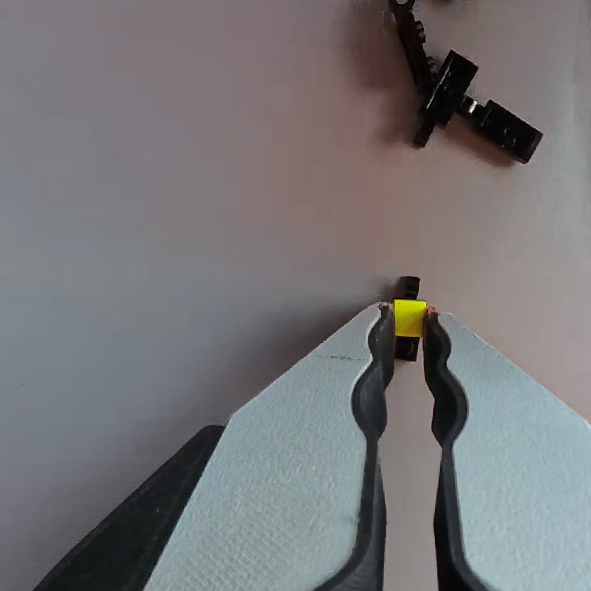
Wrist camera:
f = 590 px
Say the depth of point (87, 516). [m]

0.167 metres

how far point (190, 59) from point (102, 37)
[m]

0.020 metres

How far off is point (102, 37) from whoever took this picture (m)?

0.162 metres

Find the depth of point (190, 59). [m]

0.160 metres

